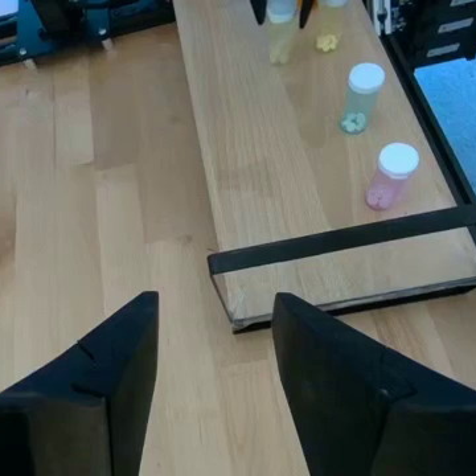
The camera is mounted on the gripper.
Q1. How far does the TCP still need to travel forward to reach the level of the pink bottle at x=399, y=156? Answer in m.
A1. 0.210

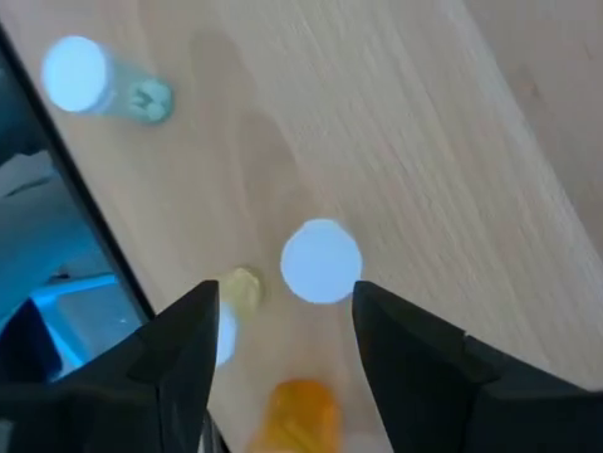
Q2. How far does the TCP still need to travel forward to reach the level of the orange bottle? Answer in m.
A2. 0.040

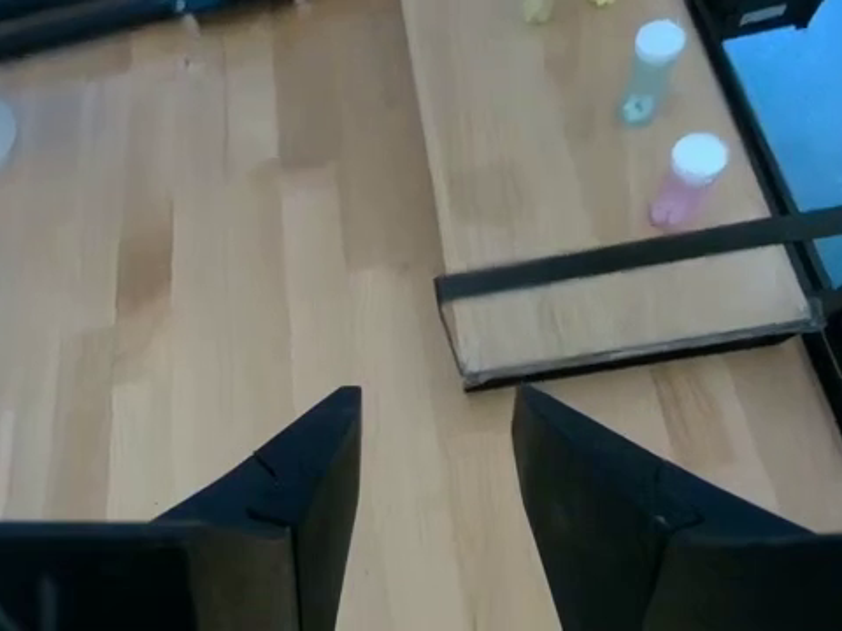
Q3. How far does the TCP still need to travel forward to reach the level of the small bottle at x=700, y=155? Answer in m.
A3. 0.206

